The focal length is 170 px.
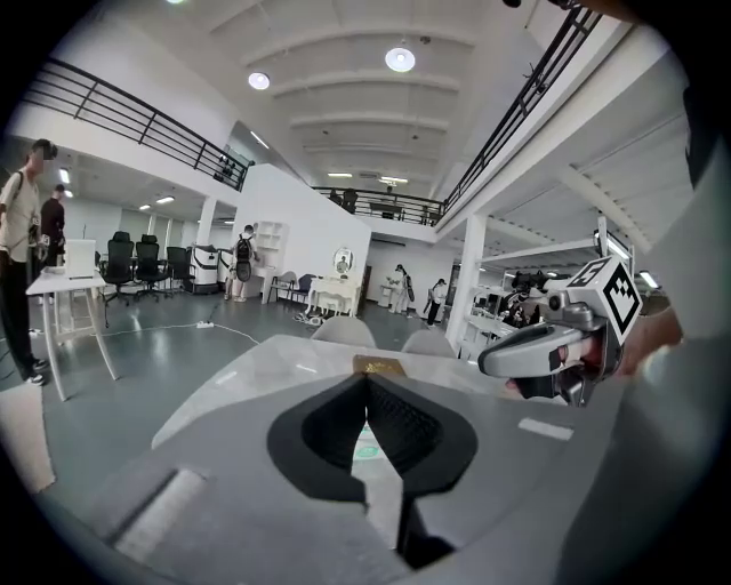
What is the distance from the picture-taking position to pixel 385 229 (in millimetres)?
4843

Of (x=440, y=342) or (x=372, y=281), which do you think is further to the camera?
(x=372, y=281)

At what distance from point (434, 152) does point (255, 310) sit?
7.576 metres

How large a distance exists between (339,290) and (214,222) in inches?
282.79

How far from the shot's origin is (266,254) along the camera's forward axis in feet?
12.525

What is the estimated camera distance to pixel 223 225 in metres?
6.008

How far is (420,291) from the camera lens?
5770 mm

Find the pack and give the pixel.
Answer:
[367,447]

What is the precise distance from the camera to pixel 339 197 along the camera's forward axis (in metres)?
5.427

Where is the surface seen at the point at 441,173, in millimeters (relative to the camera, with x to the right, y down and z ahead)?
(2813, -4270, 5279)

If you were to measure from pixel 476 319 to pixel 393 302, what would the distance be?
11.490ft

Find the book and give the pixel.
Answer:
(376,367)

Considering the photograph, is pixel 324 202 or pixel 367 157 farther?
pixel 367 157

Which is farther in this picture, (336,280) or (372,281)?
(372,281)

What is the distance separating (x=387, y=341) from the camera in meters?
2.918

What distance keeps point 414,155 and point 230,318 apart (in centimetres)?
777.5

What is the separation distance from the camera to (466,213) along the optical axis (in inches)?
104.54

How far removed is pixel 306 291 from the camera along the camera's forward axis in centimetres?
360.7

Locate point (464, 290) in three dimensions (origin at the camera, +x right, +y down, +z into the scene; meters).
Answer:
(1.582, 0.018, 2.504)
